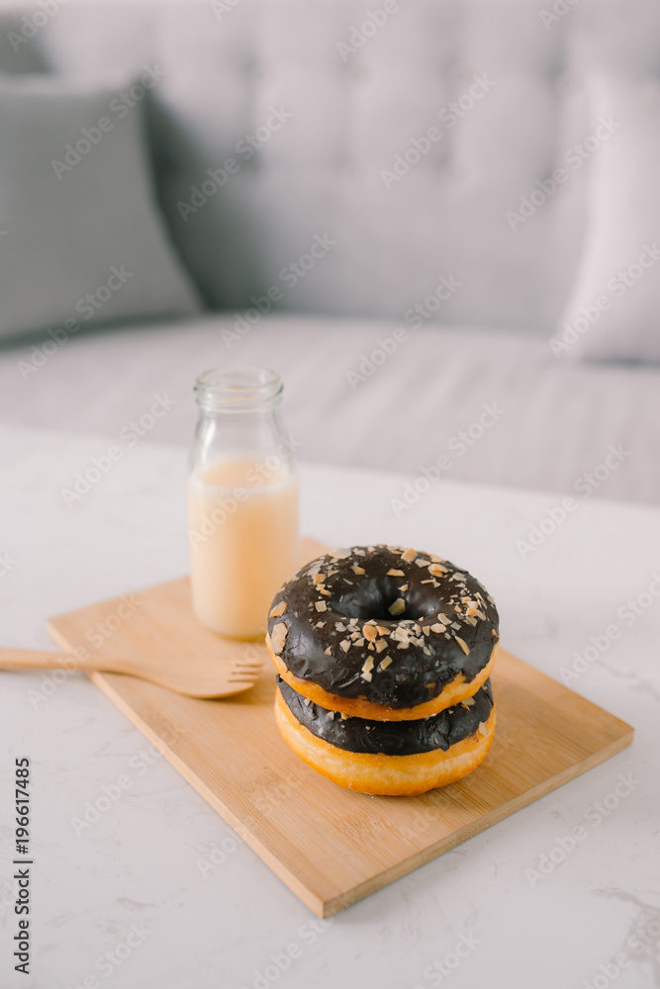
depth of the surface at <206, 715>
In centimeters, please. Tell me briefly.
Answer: Roughly 59.7 centimetres.
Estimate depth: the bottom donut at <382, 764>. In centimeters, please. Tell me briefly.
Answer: 54.0 centimetres or so.
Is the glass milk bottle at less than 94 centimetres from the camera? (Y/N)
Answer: Y
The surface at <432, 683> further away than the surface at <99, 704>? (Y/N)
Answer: N
